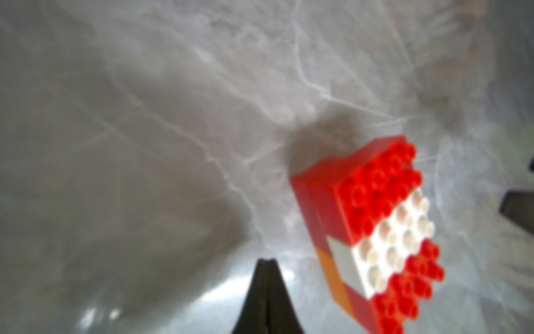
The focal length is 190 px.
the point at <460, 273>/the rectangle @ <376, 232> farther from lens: point at <460, 273>
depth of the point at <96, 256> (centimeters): 8
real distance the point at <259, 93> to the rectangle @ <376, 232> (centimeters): 10
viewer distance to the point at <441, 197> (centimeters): 20
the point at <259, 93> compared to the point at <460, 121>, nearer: point at <259, 93>
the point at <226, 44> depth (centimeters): 11
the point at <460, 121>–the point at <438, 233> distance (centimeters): 12
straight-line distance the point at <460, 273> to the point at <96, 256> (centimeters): 34
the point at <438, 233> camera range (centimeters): 20
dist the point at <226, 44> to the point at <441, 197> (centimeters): 25
